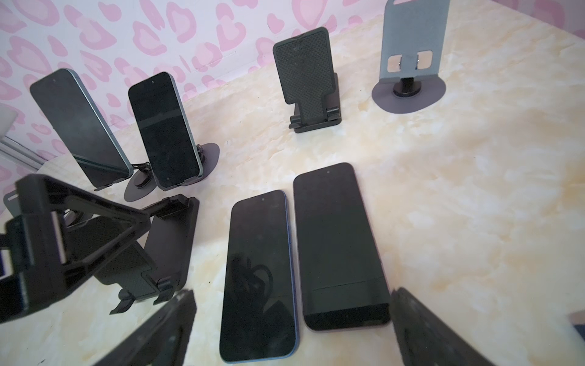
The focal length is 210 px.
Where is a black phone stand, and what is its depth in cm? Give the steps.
Pixel: (309, 83)
Edge pixels: (281, 86), (336, 74)
Size in the image = √((336 − 281)² + (86 − 74)²) = 56 px
Real size ≈ 7.1 cm
Depth = focal length × real size / size in the image = 210 × 7.1 / 56 = 26.6 cm
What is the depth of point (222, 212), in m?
0.268
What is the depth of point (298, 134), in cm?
30.2
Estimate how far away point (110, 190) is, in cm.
39.3
